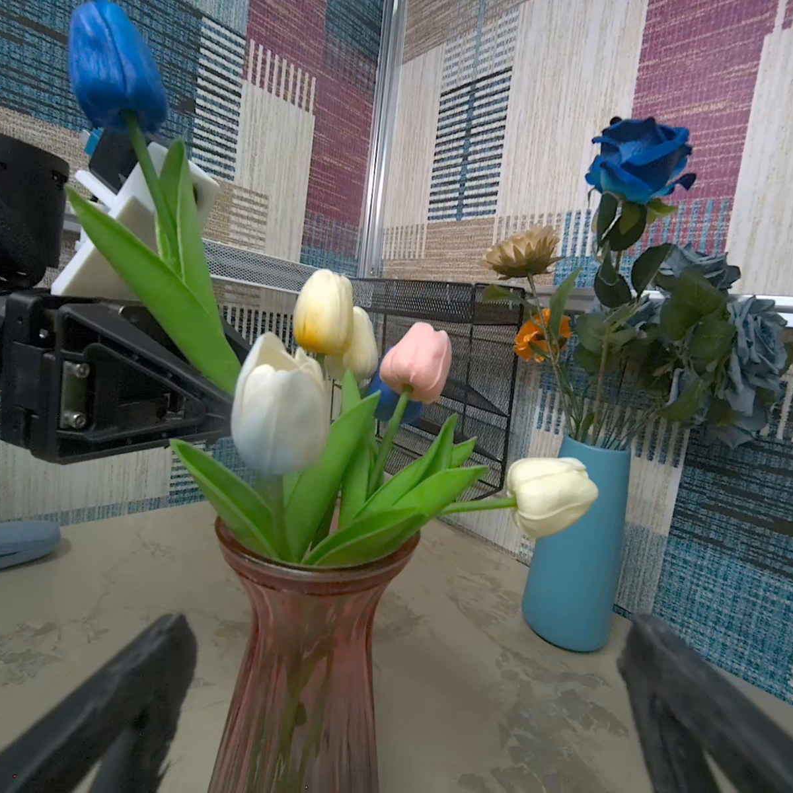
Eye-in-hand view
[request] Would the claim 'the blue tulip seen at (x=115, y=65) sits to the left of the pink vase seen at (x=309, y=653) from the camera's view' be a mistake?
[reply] no
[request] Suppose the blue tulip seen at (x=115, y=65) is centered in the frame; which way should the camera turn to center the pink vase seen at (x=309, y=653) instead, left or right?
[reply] right
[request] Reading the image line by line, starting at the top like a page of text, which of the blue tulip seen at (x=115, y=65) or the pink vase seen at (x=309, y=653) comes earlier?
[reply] the blue tulip
